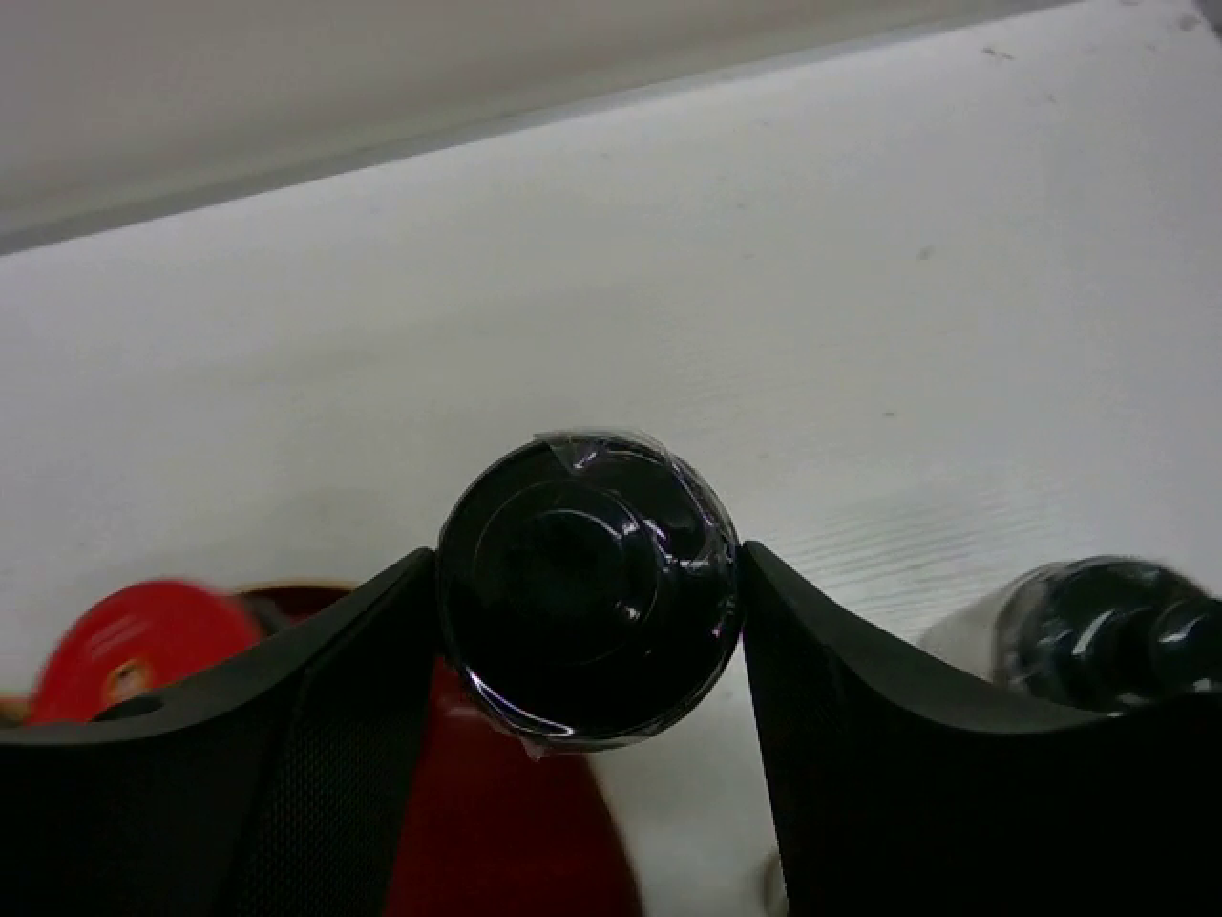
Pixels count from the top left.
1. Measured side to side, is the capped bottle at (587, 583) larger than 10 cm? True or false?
false
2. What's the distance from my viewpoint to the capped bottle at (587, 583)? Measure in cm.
About 12.5 cm.
